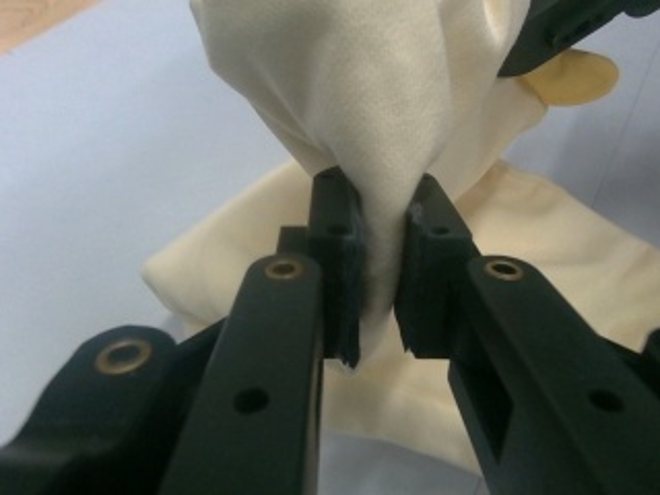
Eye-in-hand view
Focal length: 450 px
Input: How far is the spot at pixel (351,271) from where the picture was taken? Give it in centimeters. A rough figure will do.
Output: About 9 centimetres.
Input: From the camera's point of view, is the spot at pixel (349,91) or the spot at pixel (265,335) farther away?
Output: The spot at pixel (349,91).
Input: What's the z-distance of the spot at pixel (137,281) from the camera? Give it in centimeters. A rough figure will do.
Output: About 18 centimetres.
